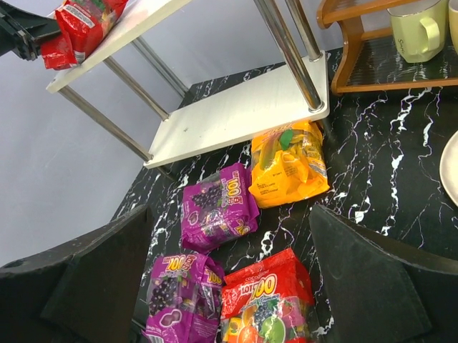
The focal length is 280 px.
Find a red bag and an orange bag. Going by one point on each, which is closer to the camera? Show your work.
Red bag: pixel (268, 298), depth: about 37.9 cm
Orange bag: pixel (288, 174), depth: about 48.0 cm
Depths: 37.9 < 48.0
Answer: red bag
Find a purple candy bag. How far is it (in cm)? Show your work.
Location: (220, 211)
Edges: (181, 226), (251, 194)
Size in the image = sqrt((251 - 181)^2 + (226 - 194)^2) = 77 px
Real size: about 14.8 cm
Depth = focal length * real size / size in the image = 280 * 14.8 / 77 = 53.8 cm
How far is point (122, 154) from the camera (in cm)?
91.1
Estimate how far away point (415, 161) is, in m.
0.430
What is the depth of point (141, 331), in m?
0.535
